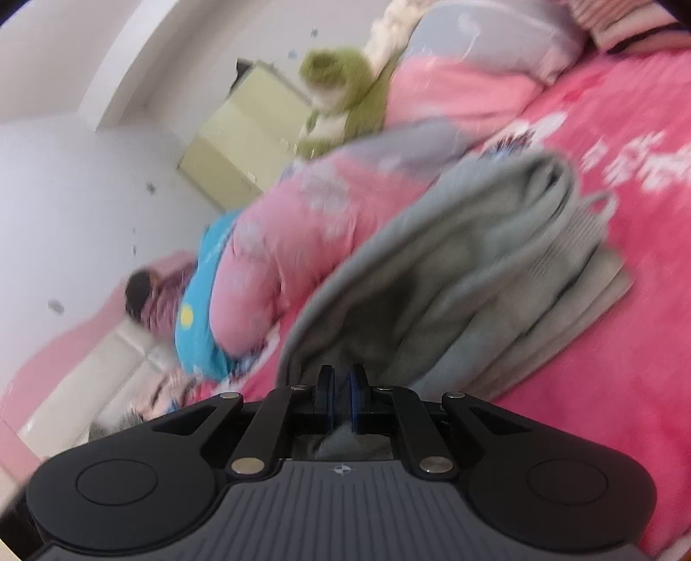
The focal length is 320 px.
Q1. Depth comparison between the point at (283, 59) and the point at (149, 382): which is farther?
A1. point at (283, 59)

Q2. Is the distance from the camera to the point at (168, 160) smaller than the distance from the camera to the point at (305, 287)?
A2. Nope.

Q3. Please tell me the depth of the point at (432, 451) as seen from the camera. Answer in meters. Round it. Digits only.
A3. 0.06

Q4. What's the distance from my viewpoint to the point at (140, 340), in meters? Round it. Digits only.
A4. 1.18

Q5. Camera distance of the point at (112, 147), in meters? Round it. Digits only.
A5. 1.87

